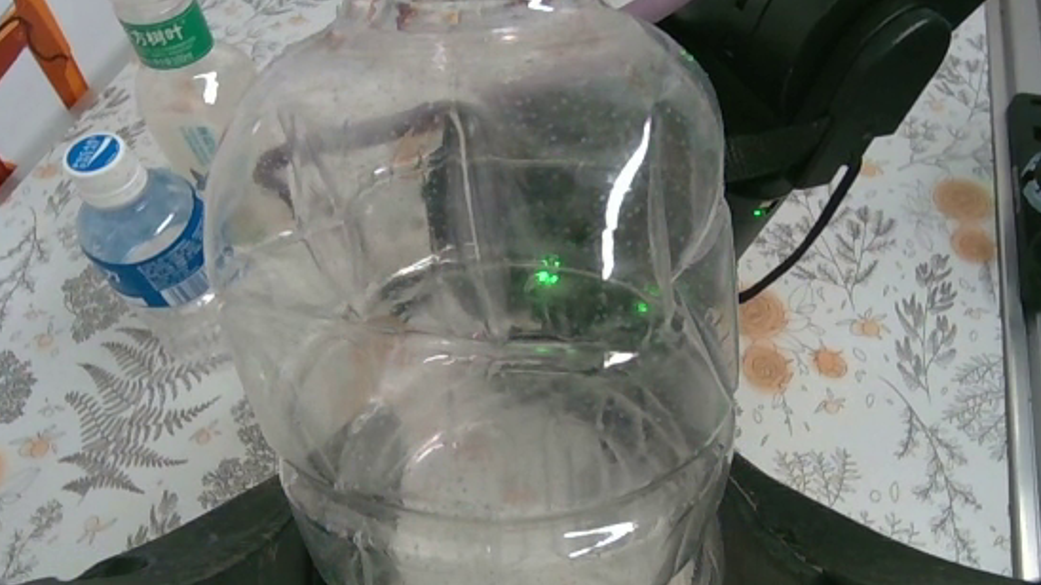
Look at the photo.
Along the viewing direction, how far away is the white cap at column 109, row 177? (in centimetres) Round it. 35 cm
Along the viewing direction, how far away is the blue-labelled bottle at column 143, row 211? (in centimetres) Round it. 37 cm
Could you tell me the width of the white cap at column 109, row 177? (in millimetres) 30 mm
